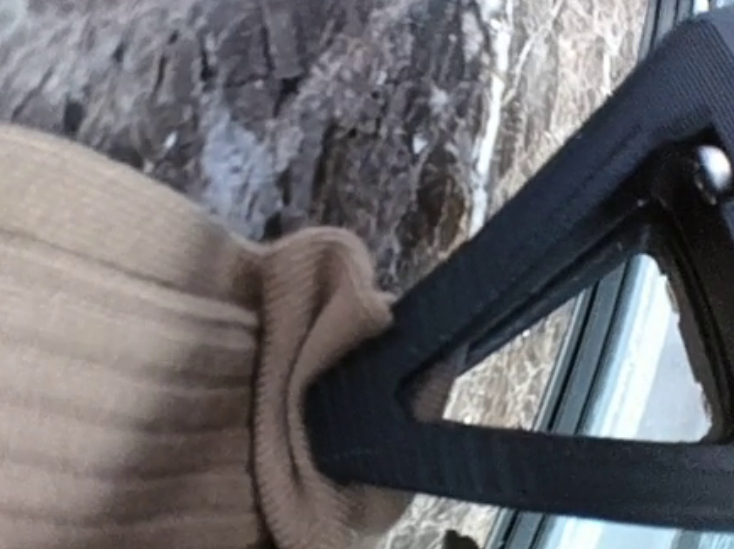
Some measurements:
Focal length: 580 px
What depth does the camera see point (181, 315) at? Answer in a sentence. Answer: Measured from the camera, point (181, 315) is 2.9 in away.
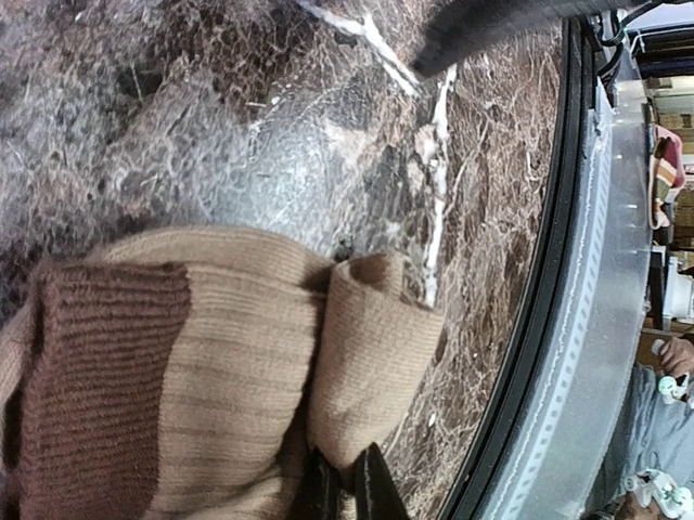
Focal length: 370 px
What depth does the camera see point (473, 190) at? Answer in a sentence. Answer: Measured from the camera, point (473, 190) is 5.5 in away.
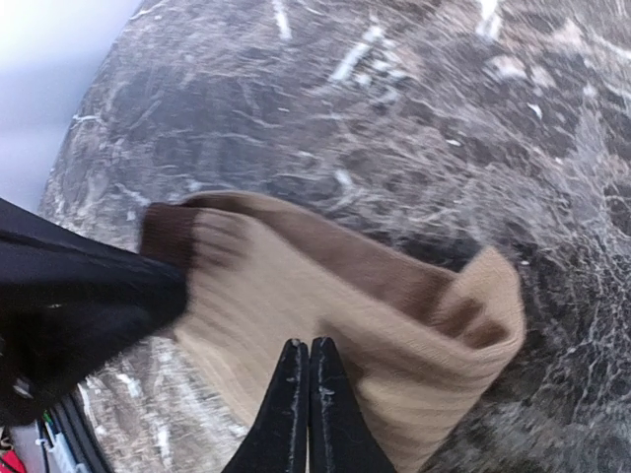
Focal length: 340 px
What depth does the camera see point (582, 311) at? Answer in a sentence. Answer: Measured from the camera, point (582, 311) is 3.4 in away.
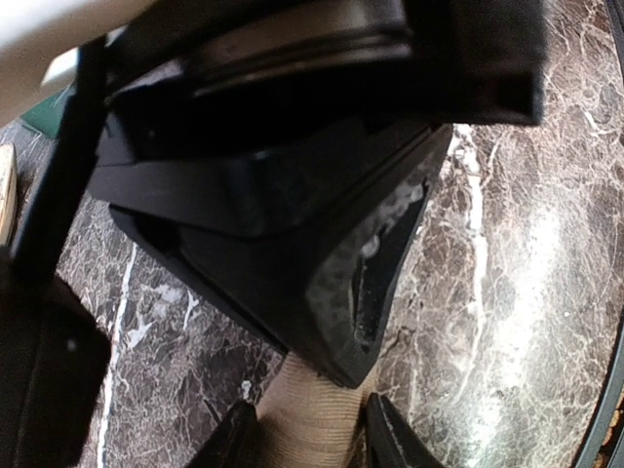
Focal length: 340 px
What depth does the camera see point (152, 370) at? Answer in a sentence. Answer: Measured from the camera, point (152, 370) is 5.6 in away.
